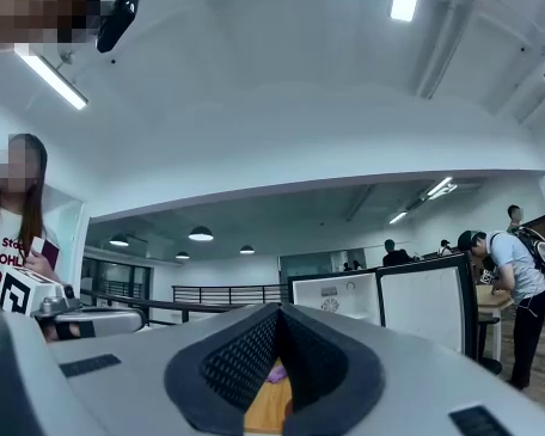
**Tell me the distance from the viewpoint to pixel (161,172). Report lengths in metres.**
about 2.21 metres

**pixel (304,117) vs the point near (377,301), which is further away**
pixel (304,117)

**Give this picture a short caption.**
A gripper's view of a white-walled workspace with several people around.

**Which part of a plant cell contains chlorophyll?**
The chloroplast

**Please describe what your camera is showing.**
Past the dark gripper jaws in the foreground is a wide indoor space with white walls, ceiling lights, dark railings, white panels with dark frames, a long-haired person on the left and a person in a dark cap leaning over a table on the right.

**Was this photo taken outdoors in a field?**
No, it was taken inside a room with ceiling lights.

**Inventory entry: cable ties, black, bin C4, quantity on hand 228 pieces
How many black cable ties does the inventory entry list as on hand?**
The entry lists 228 pieces on hand.

